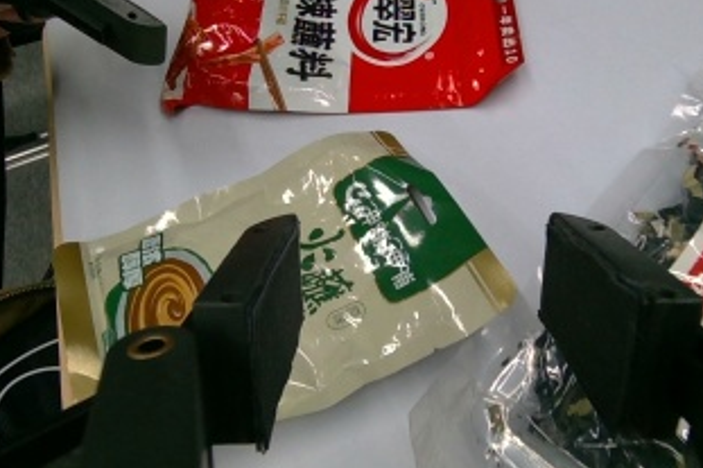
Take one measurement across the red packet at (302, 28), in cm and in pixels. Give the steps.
Physical span ≈ 19.7 cm
Endpoints: (184, 28), (516, 28)
Span in the image = 516 − 184 = 332 px
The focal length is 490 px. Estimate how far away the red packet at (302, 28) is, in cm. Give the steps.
Depth = focal length × physical span ÷ span in the image = 490 × 19.7 ÷ 332 = 29.1 cm
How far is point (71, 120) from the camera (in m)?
0.298
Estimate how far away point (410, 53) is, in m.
0.297
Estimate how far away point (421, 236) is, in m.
0.219
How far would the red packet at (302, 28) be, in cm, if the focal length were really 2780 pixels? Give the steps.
Depth = focal length × physical span ÷ span in the image = 2780 × 19.7 ÷ 332 = 165.0 cm
